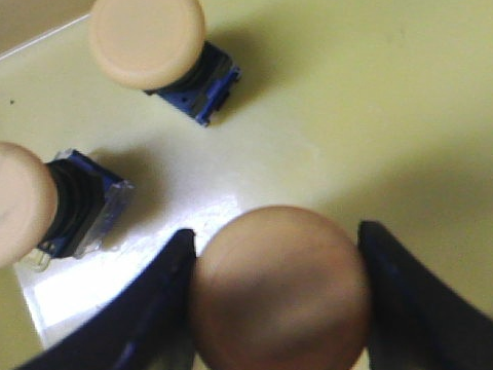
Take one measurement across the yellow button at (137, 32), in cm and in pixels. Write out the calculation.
Physical size ≈ 3.8 cm
Endpoints: (89, 32), (204, 32)
Size in the image = 204 - 89 = 115 px
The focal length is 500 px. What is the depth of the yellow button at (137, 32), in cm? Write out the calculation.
Distance = focal length * physical size / size in the image = 500 * 3.8 / 115 = 16.5 cm
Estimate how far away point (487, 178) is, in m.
0.225
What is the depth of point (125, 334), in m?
0.074
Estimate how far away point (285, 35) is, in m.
0.243
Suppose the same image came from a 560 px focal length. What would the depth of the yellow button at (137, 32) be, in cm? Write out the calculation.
Distance = focal length * physical size / size in the image = 560 * 3.8 / 115 = 18.5 cm
